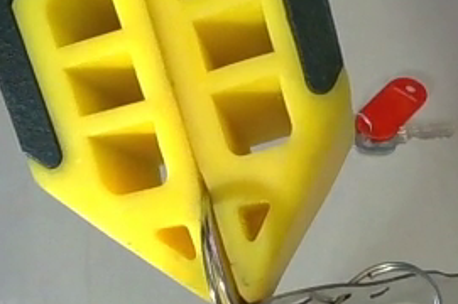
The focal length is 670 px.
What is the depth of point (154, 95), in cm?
9.6
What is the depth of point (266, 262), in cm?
10.0
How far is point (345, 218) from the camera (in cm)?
31.7
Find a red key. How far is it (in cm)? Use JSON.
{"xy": [379, 122], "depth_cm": 34.4}
